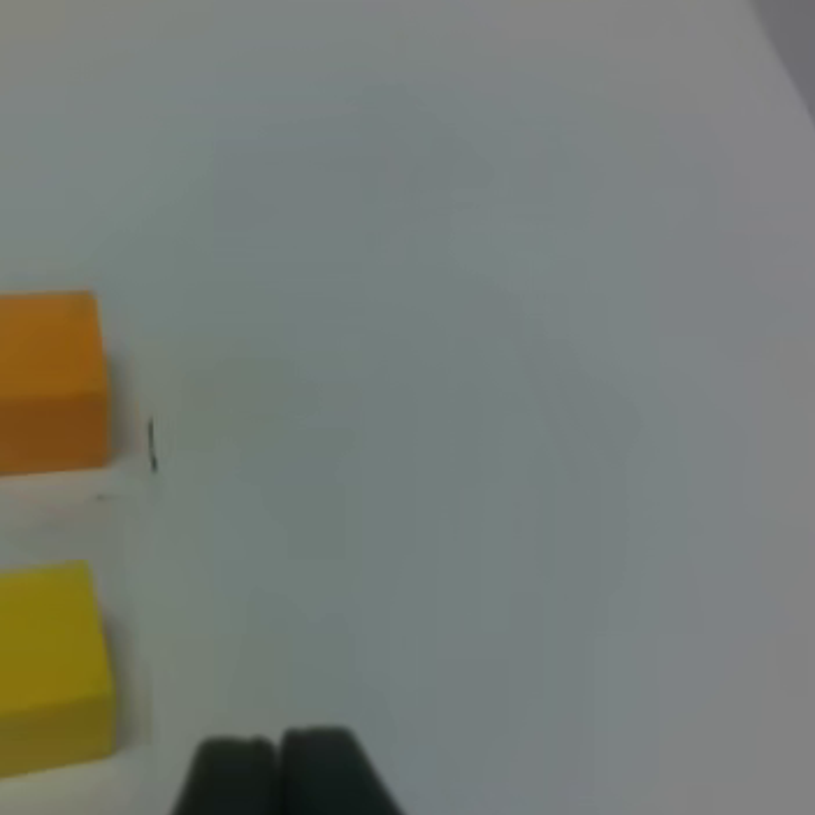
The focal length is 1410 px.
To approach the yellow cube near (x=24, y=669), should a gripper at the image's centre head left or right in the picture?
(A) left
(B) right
(A) left
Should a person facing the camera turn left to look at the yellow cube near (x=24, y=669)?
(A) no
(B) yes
(A) no
